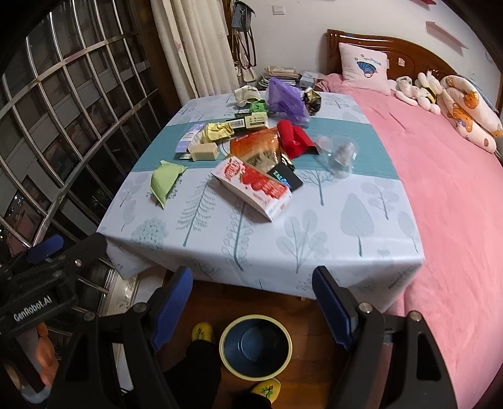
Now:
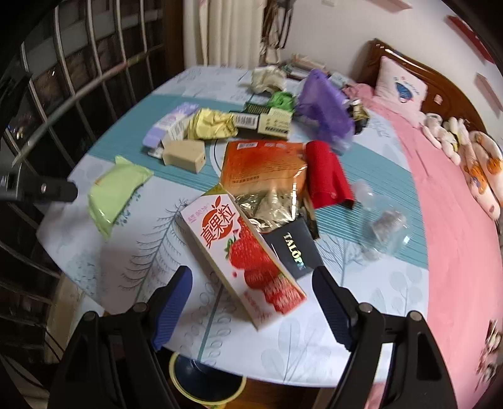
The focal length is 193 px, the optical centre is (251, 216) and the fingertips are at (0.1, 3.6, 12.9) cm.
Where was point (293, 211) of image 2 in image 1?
[276, 160]
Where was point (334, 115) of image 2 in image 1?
[291, 103]
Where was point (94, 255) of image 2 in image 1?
[155, 219]
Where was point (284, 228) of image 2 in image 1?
[272, 169]
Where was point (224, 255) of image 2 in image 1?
[239, 181]
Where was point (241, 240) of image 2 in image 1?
[246, 172]
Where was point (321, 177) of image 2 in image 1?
[286, 136]
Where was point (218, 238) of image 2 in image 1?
[234, 175]
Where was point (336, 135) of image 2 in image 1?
[298, 115]
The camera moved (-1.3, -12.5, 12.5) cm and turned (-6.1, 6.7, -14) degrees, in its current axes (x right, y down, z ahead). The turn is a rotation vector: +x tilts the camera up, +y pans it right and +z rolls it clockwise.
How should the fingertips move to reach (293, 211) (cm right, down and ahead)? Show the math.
In image 1: (276, 160)
Lens distortion: small
Corrected for the turn = (276, 160) rotated by (6.1, -6.7, 14) degrees = (270, 143)
Shift in y = 143 - 211 = -68 px
Pixels from centre = 143 - 216 = -73 px
Depth = (focal length * move down - pixels from centre * move ahead) / shift = (193 * (-12.5) - (-73) * 12.5) / (-68) = (-2412.5 - (-912.5)) / (-68) = -1500 / (-68) = 22.1 cm
Right of the camera = (x - centre x) * depth / focal length = (293 - 251) * 22.1 / 193 = 4.8 cm
Down from the camera = (y - centre y) * depth / focal length = (211 - 216) * 22.1 / 193 = -0.6 cm
From the fingertips = (right, down, depth) - fingertips = (4.8, -0.6, 22.1) - (0.1, 3.6, 12.9) = (4.7, -4.2, 9.2) cm
Is that point where the fingertips would close? no
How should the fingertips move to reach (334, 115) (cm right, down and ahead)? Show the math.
In image 1: (291, 103)
Lens distortion: large, but it mostly cancels out here
Corrected for the turn = (291, 103) rotated by (6.1, -6.7, 14) degrees = (300, 88)
Shift in x = 300 - 334 = -34 px
Pixels from centre = 300 - 251 = 49 px
Depth = (focal length * move right - pixels from centre * move ahead) / shift = (193 * (-1.3) - 49 * 12.5) / (-34) = (-250.9 - 612.5) / (-34) = -863.4 / (-34) = 25.4 cm
Right of the camera ~ 13.1 cm
Down from the camera ~ -15.9 cm
From the fingertips = (right, down, depth) - fingertips = (13.1, -15.9, 25.4) - (0.1, 3.6, 12.9) = (13.0, -19.5, 12.5) cm
Is that point where the fingertips would close? no
